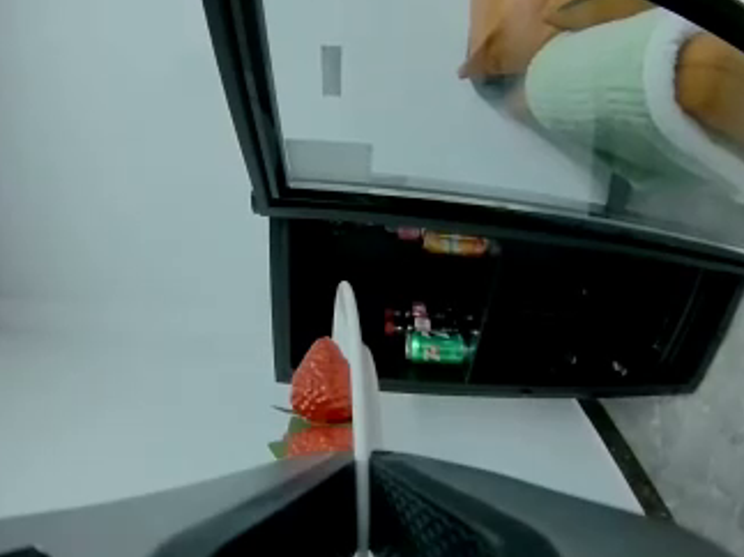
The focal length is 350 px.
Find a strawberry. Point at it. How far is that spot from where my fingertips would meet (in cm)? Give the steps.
Where the fingertips would meet: at (348, 452), depth ~ 10.7 cm
Strawberry: at (323, 378), depth ~ 14.6 cm
Ahead = object depth - fingertip depth = 14.6 - 10.7 = 3.9 cm
Right of the fingertips ~ -1.3 cm
Down from the fingertips ~ -1.5 cm
Total distance = sqrt(ahead**2 + right**2 + down**2) = sqrt(3.9**2 + (-1.3)**2 + (-1.5)**2) = 4.4 cm
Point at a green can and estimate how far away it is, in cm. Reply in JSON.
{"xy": [424, 351], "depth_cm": 67.7}
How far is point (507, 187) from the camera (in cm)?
44.5
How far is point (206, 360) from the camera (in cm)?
114.8
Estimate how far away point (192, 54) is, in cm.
79.7
